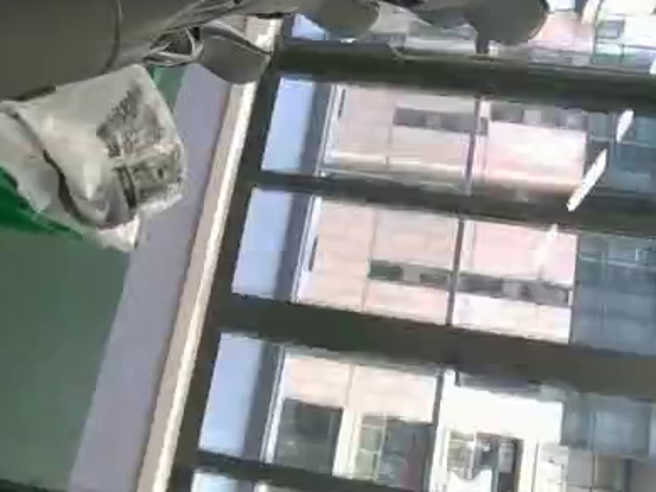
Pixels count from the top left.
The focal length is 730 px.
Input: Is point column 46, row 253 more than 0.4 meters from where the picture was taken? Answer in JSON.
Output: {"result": true}
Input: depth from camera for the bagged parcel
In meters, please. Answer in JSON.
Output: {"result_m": 0.33}
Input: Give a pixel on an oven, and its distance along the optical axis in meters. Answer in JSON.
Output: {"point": null, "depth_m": null}
